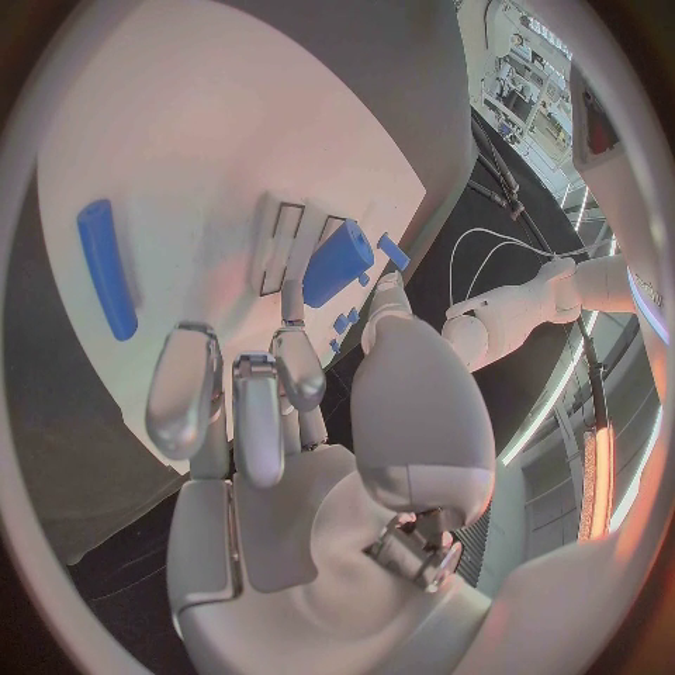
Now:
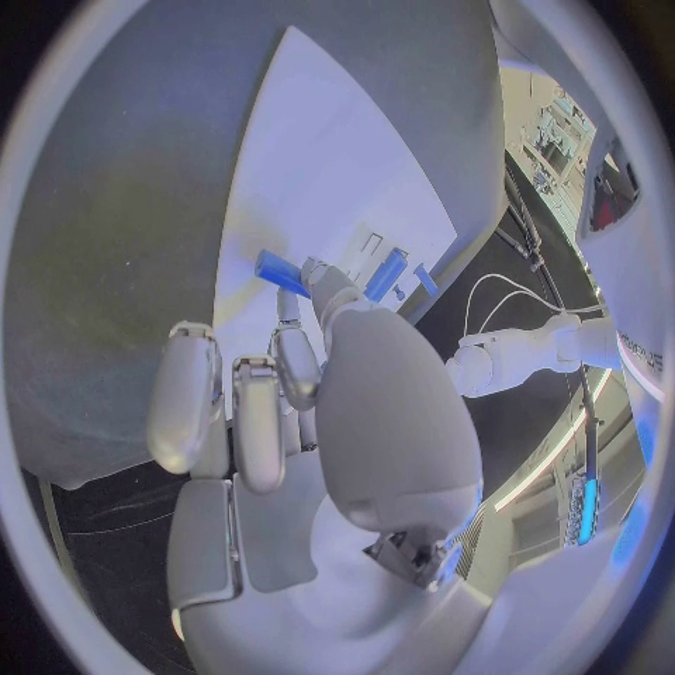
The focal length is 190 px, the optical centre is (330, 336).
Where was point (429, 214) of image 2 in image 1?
[382, 165]
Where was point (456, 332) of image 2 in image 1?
[440, 303]
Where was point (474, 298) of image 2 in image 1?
[456, 260]
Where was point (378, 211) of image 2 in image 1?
[293, 171]
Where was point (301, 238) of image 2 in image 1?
[169, 252]
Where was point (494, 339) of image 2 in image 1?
[485, 302]
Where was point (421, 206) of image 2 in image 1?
[366, 153]
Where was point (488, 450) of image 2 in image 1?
[489, 413]
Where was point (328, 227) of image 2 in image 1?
[207, 219]
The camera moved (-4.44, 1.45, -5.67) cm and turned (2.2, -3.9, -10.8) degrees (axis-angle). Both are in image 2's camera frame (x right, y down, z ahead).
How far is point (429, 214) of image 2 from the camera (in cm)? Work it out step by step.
In image 1: (382, 165)
Lens distortion: too large to triangulate
Depth ≈ 20.2 cm
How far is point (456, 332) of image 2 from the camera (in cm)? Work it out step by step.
In image 1: (440, 303)
Lens distortion: too large to triangulate
Depth ≈ 68.3 cm
